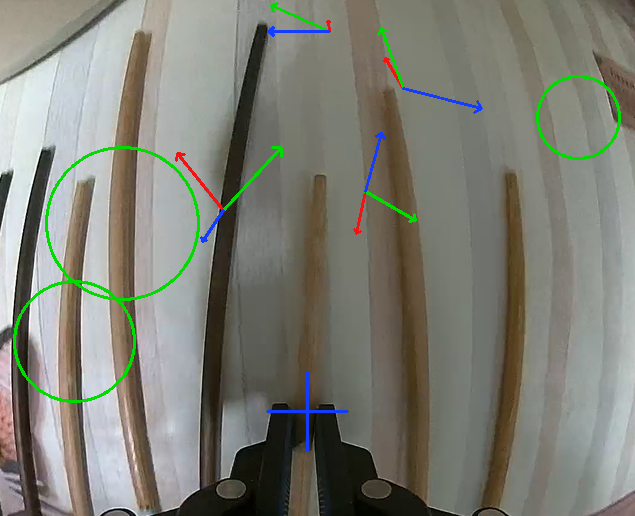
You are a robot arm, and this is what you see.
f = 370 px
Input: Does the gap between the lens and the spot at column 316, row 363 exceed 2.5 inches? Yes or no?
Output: Yes.
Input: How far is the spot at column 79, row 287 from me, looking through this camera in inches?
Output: 3.9 inches.
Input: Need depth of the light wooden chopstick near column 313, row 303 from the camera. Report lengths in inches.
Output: 4.4 inches.
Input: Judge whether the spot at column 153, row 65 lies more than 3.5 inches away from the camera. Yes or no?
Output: Yes.
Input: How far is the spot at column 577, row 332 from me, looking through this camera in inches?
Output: 4.5 inches.
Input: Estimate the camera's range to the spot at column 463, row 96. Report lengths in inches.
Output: 4.6 inches.
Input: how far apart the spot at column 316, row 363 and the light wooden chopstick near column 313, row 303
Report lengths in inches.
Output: 0.7 inches.
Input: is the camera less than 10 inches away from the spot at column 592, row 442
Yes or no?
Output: Yes.
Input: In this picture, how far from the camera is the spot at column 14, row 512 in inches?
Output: 3.6 inches.
